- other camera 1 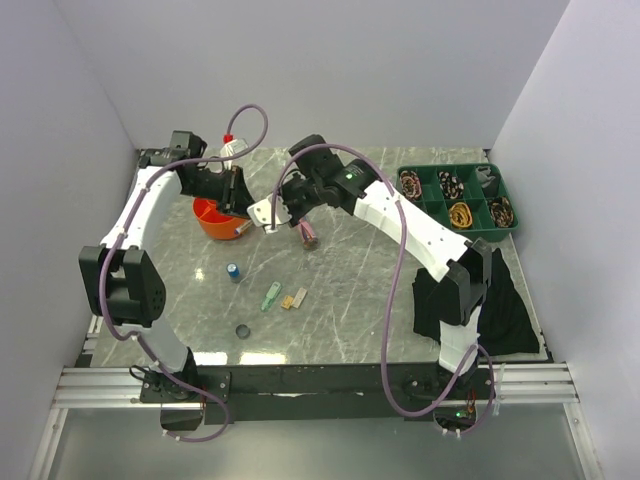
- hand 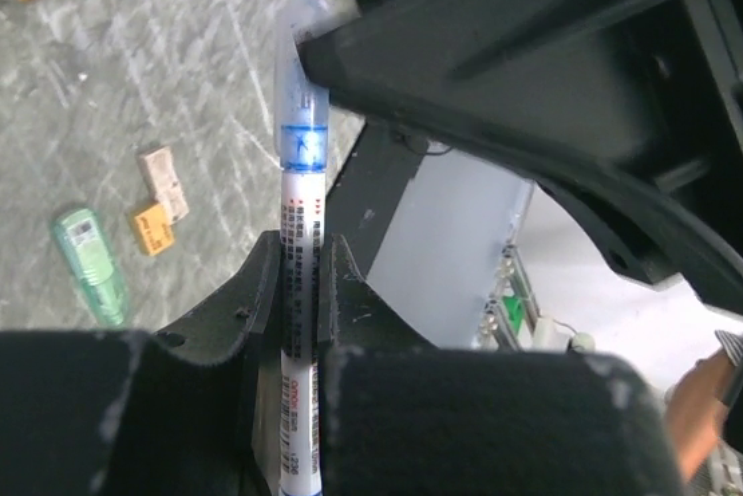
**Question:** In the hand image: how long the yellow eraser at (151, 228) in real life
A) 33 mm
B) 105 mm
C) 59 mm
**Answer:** A

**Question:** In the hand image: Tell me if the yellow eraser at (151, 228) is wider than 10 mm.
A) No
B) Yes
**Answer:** B

